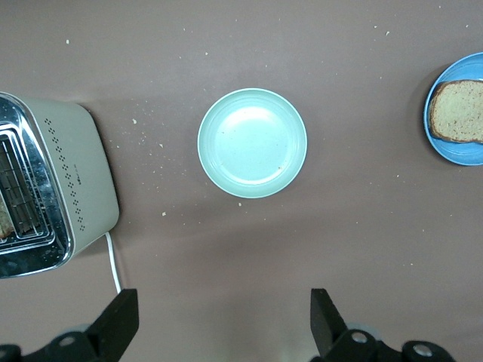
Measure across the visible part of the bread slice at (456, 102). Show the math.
Physical size ≈ 10.6 cm
Edge pixels: (456, 81), (456, 141)
Size in the image = 141 - 81 = 60 px
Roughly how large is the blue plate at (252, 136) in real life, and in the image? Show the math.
Physical size ≈ 20.0 cm
Edge pixels: (252, 88), (252, 197)
Size in the image = 197 - 88 = 109 px
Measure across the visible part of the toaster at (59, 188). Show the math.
Physical size ≈ 24.9 cm
Edge pixels: (59, 102), (59, 265)
Size in the image = 265 - 102 = 163 px
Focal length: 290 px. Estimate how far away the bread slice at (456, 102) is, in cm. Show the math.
Depth = focal length · physical size / size in the image = 290 · 10.6 / 60 = 51.2 cm
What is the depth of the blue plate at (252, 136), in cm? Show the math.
Depth = focal length · physical size / size in the image = 290 · 20.0 / 109 = 53.2 cm
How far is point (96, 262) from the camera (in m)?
0.598
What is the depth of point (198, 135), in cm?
55.1
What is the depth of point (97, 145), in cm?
52.2
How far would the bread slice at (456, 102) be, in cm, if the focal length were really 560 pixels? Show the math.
Depth = focal length · physical size / size in the image = 560 · 10.6 / 60 = 98.9 cm
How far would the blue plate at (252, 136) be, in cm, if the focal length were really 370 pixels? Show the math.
Depth = focal length · physical size / size in the image = 370 · 20.0 / 109 = 67.9 cm
